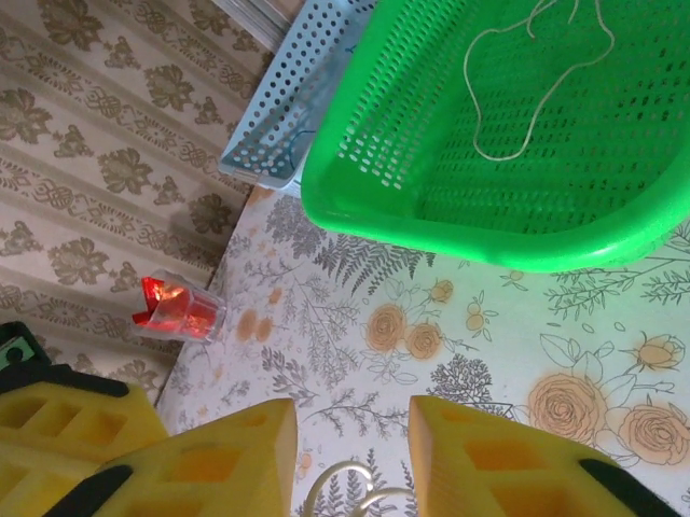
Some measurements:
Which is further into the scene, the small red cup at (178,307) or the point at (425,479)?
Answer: The small red cup at (178,307) sits farther back.
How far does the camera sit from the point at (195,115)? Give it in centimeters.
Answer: 64.7 centimeters from the camera.
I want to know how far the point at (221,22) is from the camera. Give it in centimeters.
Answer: Around 65.4 centimeters.
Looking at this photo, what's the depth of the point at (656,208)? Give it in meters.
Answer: Estimated at 0.146 meters.
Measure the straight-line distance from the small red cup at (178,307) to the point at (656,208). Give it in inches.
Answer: About 18.9 inches, straight-line.
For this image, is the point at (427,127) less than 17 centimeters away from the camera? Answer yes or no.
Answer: no
